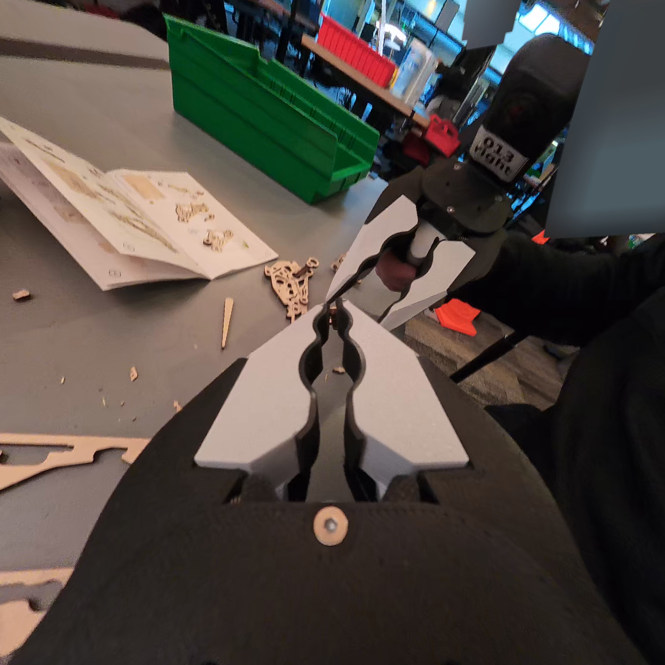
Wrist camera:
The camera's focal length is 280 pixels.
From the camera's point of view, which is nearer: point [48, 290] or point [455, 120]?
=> point [48, 290]
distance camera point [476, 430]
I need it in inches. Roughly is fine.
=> roughly 3 inches
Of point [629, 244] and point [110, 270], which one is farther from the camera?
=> point [629, 244]
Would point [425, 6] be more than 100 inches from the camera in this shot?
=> yes
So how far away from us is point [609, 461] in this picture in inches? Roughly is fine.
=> roughly 7 inches
